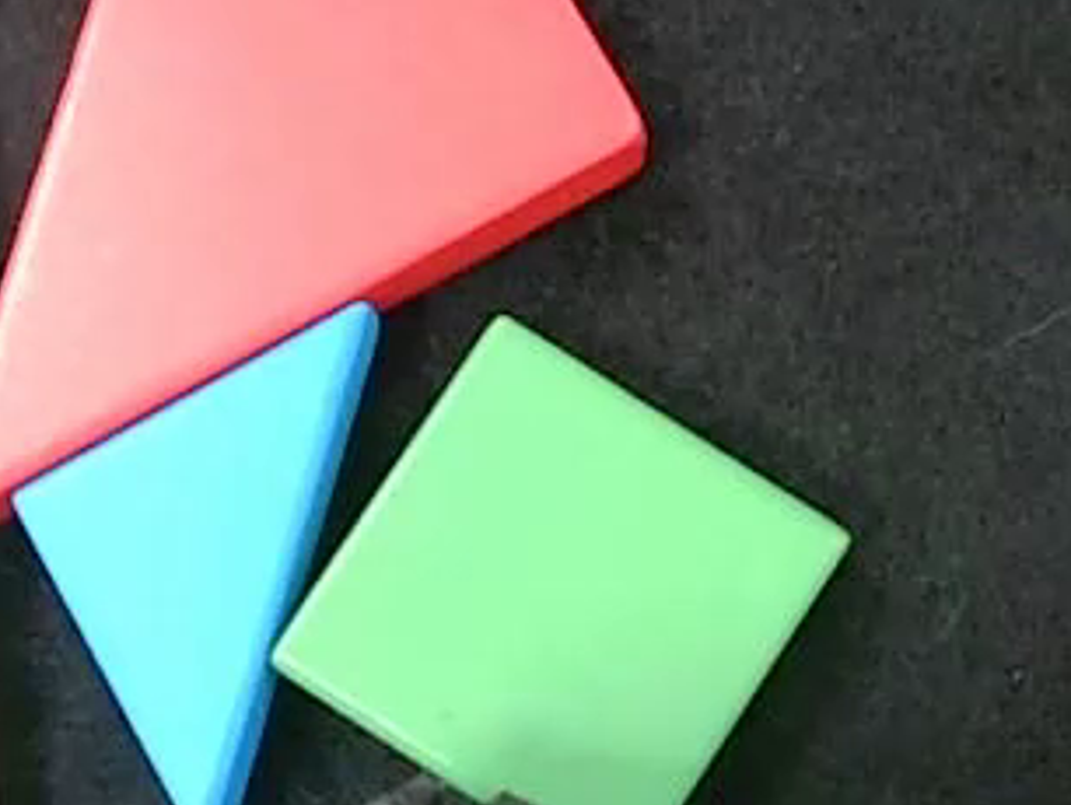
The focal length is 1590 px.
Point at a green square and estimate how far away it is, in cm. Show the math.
Location: (565, 593)
Edge pixels: (444, 779), (671, 425)
Apparent span = √((671 - 444)² + (779 - 425)²) = 421 px
True span ≈ 3.4 cm
Distance = focal length × true span / apparent span = 1590 × 3.4 / 421 = 12.8 cm
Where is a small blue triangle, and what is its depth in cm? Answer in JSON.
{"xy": [176, 530], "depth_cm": 13.0}
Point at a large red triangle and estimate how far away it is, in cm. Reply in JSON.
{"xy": [341, 85], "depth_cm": 13.3}
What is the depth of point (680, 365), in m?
0.140
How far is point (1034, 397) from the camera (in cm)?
13.9
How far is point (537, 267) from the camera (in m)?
0.141
